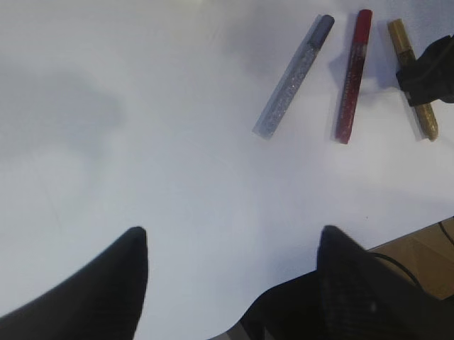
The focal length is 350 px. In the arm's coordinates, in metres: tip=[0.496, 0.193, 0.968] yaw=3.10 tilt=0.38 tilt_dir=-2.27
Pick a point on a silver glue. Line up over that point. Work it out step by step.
Silver glue: at (295, 74)
Spot straight below the gripper: (178, 177)
Offset right in the image ≈ 0.109 m
Offset up in the image ≈ 0.097 m
Image right, in the arm's axes = (cos(yaw), sin(yaw)) = (cos(3.10), sin(3.10)) = (-0.999, 0.042)
Image up, in the arm's axes = (-sin(yaw), cos(yaw)) = (-0.042, -0.999)
Move = offset right * image right + offset up * image up = 0.109 * (-0.999, 0.042) + 0.097 * (-0.042, -0.999) = (-0.113, -0.092) m
Goal = tip + move = (0.496, 0.193) + (-0.113, -0.092) = (0.383, 0.101) m
Length of the move = sqrt((-0.113)^2 + (-0.092)^2) = 0.146 m
Lined up to begin with (within 0.02 m)? 0.146 >= 0.02, so no
